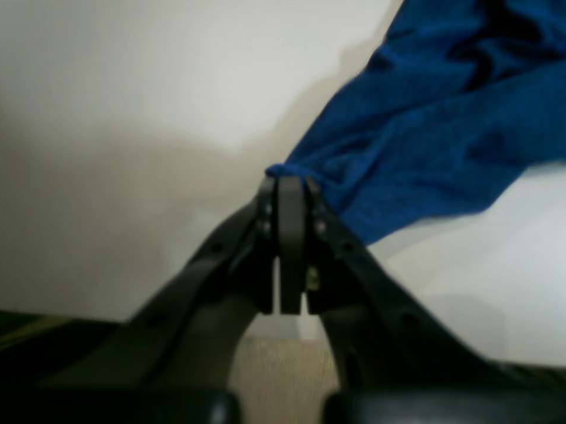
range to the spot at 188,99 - 0.174 m
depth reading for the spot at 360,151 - 0.143 m
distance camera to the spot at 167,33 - 0.174 m
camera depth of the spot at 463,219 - 0.155 m
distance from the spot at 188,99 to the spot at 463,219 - 0.154 m
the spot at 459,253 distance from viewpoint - 0.156 m
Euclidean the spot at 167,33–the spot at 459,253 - 0.191 m
